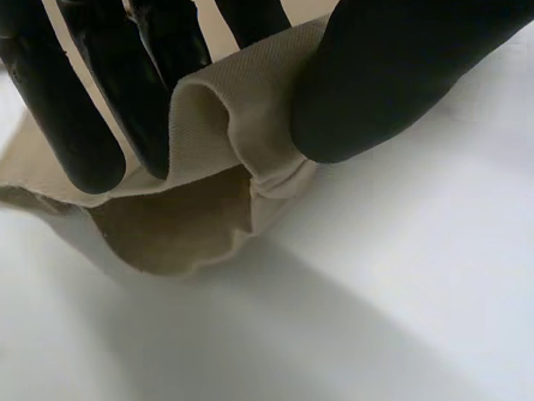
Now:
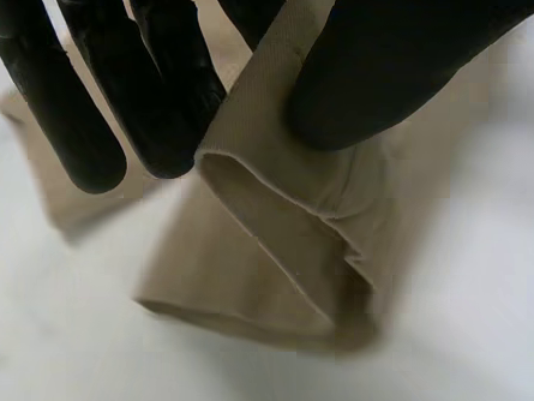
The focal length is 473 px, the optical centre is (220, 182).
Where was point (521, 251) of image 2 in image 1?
out of view
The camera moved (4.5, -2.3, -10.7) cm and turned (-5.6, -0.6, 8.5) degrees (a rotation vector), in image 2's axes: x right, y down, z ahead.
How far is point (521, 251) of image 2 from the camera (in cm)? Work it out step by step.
Same point in image 1: out of view, so can't triangulate
Depth ≈ 22.2 cm
